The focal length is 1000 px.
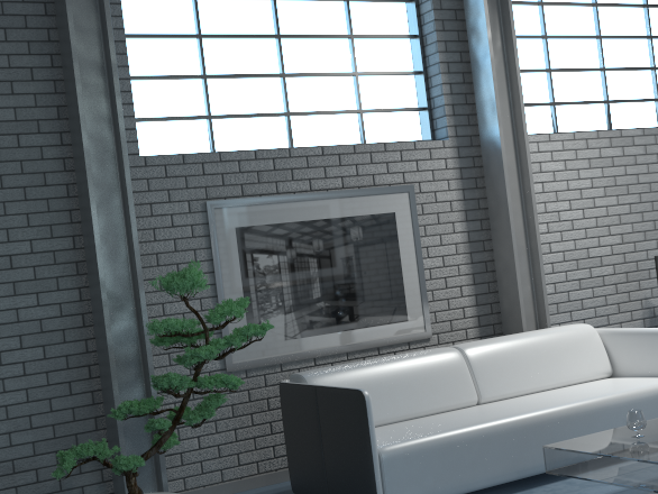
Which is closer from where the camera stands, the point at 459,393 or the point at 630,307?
the point at 459,393

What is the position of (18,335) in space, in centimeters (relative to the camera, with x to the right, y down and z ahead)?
(-166, 47, 522)

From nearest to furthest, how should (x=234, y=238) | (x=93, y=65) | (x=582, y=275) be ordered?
(x=93, y=65) < (x=234, y=238) < (x=582, y=275)

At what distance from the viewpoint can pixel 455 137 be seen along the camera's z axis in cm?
680

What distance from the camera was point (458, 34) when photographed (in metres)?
6.88

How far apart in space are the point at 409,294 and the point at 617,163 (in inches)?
84.1

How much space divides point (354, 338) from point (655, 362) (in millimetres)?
1786

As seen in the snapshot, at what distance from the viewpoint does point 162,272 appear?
5.66m

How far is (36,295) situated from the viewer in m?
5.28

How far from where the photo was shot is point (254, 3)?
6.32 metres

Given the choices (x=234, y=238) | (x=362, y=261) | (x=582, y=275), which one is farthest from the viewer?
(x=582, y=275)

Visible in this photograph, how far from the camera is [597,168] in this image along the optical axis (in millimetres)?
7443

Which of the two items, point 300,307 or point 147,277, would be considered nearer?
point 147,277

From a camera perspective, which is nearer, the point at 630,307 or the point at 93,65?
the point at 93,65

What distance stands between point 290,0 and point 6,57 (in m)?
1.97

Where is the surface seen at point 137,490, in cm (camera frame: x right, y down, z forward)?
(-88, 112, 452)

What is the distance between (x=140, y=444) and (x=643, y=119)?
4870mm

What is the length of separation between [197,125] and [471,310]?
87.6 inches

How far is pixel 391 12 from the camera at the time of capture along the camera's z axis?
686cm

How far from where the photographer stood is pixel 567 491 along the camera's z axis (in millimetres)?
5001

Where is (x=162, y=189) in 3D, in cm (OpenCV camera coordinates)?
(-96, -33, 570)

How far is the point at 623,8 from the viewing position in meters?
7.98

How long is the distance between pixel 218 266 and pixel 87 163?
3.45 feet
